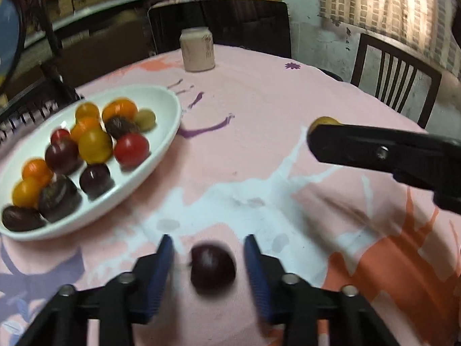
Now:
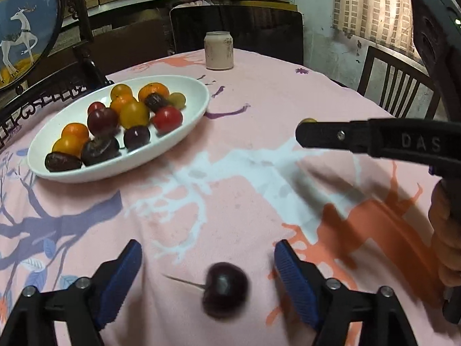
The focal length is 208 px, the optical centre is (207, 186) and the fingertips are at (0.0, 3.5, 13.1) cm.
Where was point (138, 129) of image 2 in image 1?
[95, 169]
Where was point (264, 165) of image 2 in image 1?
[251, 205]
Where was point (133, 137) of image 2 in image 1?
[89, 181]
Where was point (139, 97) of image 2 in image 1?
[102, 120]
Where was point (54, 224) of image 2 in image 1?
[25, 283]
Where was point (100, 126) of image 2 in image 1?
[60, 162]
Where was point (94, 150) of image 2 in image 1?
[49, 199]
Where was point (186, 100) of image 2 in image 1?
[156, 118]
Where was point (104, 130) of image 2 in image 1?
[65, 166]
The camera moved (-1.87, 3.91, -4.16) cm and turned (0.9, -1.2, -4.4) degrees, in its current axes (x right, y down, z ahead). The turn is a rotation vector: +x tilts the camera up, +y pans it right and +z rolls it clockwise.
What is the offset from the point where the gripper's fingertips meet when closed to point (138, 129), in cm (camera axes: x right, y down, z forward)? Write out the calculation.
Same point in image 1: (95, 169)
Lens distortion: too large to triangulate
Depth ≈ 19.5 cm
Right of the camera ≈ -6.9 cm
Down from the camera ≈ -5.7 cm
Offset = (right, down, depth) − fingertips = (-6.9, -5.7, 19.5) − (0.0, 3.5, 13.1) = (-6.9, -9.2, 6.4) cm
Between the fingers? no
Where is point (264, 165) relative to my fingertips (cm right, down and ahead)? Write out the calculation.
Same point in image 1: (251, 205)
Lens distortion: small
Without the rotation = (251, 205) rotated by (-0.9, 1.2, 4.4) degrees = (254, 212)
Parallax in y = 212 − 165 = 47 px
Pixels from centre = 212 − 186 = 26 px
Depth = (focal length × move down − pixels from centre × move ahead) ÷ parallax = (208 × 3.91 − 26 × (-4.16)) ÷ 47 = (813.28 − (-108.16)) ÷ 47 = 921.44 ÷ 47 = 19.6 cm
Right of the camera = (x − centre x) × depth ÷ focal length = (264 − 207) × 19.6 ÷ 208 = 5.4 cm
Down from the camera = (y − centre y) × depth ÷ focal length = (165 − 186) × 19.6 ÷ 208 = -2.0 cm
Offset = (right, down, depth) − fingertips = (5.4, -2.0, 19.6) − (0.0, 3.5, 13.1) = (5.4, -5.5, 6.5) cm
Between the fingers? no
